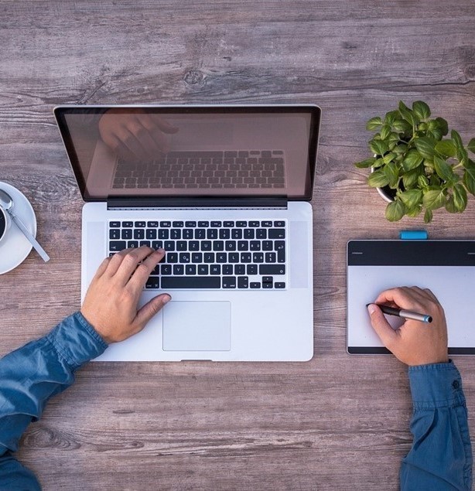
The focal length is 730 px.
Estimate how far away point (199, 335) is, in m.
1.13
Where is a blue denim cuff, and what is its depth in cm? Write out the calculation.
Pixel: (76, 340)
Edge pixels: (56, 326), (97, 356)
Apparent size = sqrt((97 - 56)**2 + (356 - 326)**2) = 51 px
Physical size ~ 7.7 cm
Depth = focal length * physical size / apparent size = 730 * 7.7 / 51 = 110.2 cm
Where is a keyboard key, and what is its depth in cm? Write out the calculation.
Pixel: (190, 282)
Edge pixels: (162, 282), (220, 281)
Apparent size = sqrt((220 - 162)**2 + (282 - 281)**2) = 58 px
Physical size ~ 9.1 cm
Depth = focal length * physical size / apparent size = 730 * 9.1 / 58 = 114.5 cm
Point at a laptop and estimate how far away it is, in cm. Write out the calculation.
Pixel: (205, 221)
Edge pixels: (135, 105), (286, 360)
Apparent size = sqrt((286 - 135)**2 + (360 - 105)**2) = 296 px
Physical size ~ 45.8 cm
Depth = focal length * physical size / apparent size = 730 * 45.8 / 296 = 113.0 cm
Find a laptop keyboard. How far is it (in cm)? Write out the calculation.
Pixel: (210, 253)
Edge pixels: (109, 242), (285, 259)
Apparent size = sqrt((285 - 109)**2 + (259 - 242)**2) = 177 px
Physical size ~ 27.4 cm
Depth = focal length * physical size / apparent size = 730 * 27.4 / 177 = 113.0 cm
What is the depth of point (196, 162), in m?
1.07
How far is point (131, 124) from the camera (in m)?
1.01
